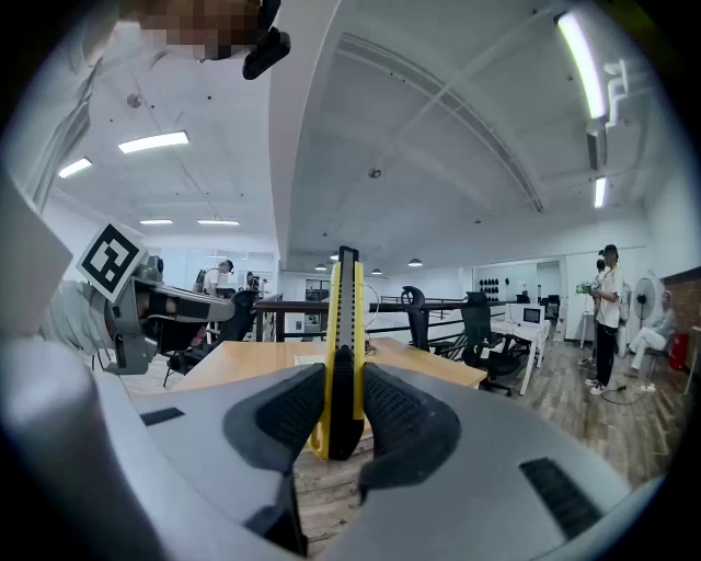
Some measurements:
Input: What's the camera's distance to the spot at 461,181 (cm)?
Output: 271 cm
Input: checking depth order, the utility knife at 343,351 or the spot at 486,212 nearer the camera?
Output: The utility knife at 343,351
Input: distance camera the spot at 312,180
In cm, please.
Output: 302 cm
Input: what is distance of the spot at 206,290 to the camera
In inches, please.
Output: 88 in
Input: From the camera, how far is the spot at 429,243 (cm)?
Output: 563 cm
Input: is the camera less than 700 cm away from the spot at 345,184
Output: Yes
